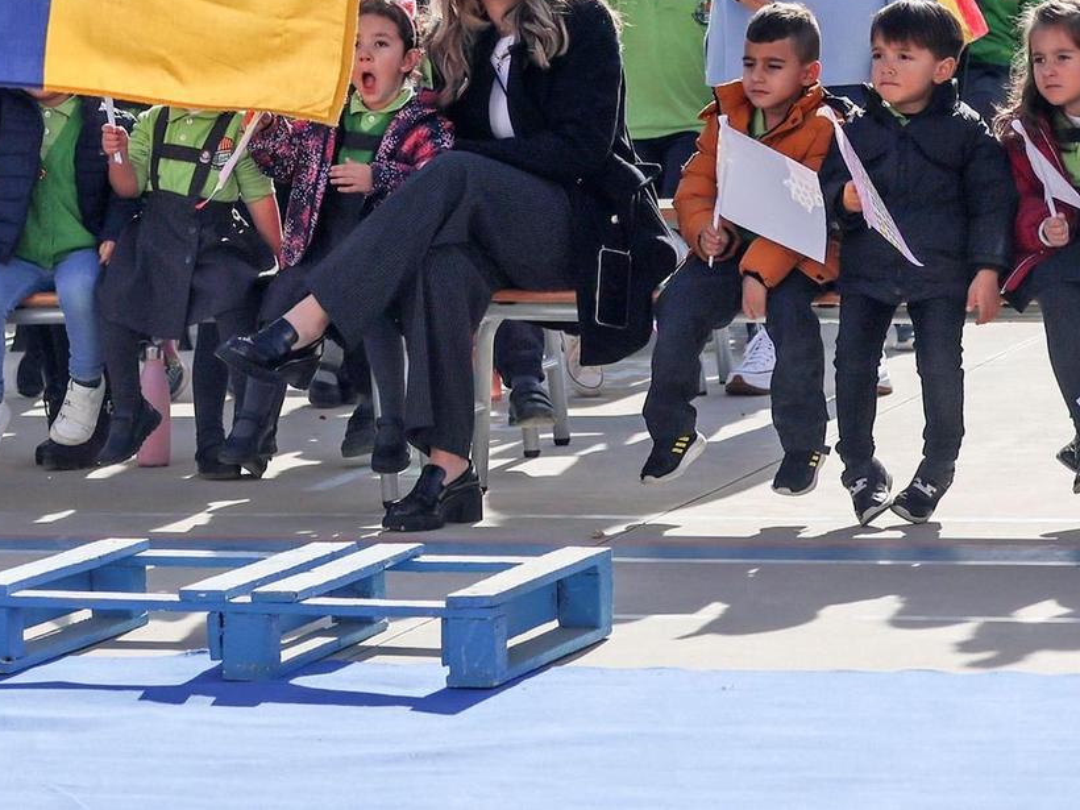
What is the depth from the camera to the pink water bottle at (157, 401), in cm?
1645.6
